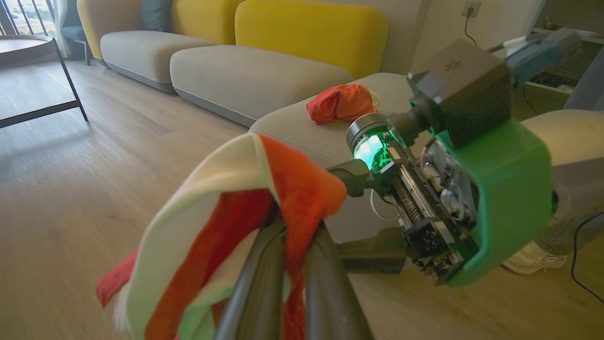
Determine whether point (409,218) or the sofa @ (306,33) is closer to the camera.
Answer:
point (409,218)
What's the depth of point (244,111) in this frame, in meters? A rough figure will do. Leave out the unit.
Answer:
1.25
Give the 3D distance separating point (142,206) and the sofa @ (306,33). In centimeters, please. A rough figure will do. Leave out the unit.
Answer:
132
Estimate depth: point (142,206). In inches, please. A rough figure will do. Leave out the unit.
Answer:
33
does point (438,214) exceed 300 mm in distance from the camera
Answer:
no
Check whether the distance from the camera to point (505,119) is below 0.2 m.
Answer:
yes
